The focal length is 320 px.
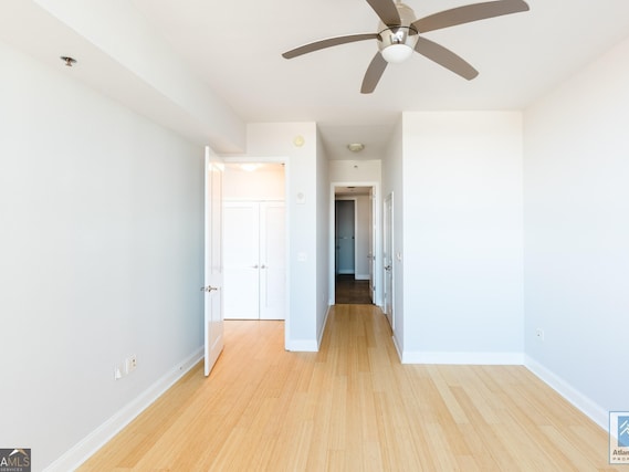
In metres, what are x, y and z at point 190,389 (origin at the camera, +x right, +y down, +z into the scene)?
(-1.10, 1.37, 2.85)

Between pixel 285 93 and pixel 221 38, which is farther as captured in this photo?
pixel 285 93

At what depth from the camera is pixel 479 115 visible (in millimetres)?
3353

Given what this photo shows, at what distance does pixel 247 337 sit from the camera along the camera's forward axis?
419 cm

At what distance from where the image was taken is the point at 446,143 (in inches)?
133

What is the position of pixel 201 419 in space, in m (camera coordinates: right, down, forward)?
(-0.84, 1.36, 2.38)

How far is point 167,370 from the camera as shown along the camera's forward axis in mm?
2880

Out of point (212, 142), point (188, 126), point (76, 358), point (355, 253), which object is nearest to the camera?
point (76, 358)

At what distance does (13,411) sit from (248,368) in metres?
1.96

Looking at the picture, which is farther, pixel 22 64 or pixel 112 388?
pixel 112 388

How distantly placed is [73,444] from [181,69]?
252 cm

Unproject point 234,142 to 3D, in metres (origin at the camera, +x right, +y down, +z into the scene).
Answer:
(-0.85, -1.00, 3.41)

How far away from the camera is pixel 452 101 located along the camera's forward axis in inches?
122

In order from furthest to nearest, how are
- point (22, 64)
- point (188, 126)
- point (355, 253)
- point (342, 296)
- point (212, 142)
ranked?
point (355, 253), point (342, 296), point (212, 142), point (188, 126), point (22, 64)

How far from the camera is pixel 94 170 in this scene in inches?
80.4

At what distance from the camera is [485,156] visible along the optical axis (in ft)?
11.0

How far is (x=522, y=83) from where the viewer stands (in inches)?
107

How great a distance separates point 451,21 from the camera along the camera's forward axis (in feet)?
4.69

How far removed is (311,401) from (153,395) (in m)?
1.30

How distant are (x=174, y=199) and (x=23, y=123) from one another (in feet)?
4.66

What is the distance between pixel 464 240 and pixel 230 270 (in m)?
3.32

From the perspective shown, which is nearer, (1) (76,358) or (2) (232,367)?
(1) (76,358)

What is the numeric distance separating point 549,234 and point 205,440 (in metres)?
3.26
